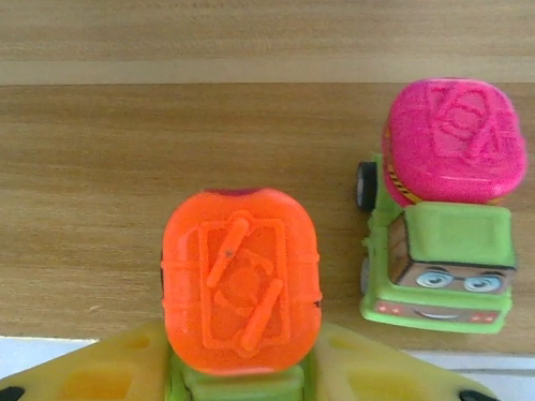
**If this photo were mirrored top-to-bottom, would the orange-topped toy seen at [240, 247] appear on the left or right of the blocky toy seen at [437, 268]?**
left

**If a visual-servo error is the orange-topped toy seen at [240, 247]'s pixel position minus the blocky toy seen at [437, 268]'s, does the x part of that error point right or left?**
left

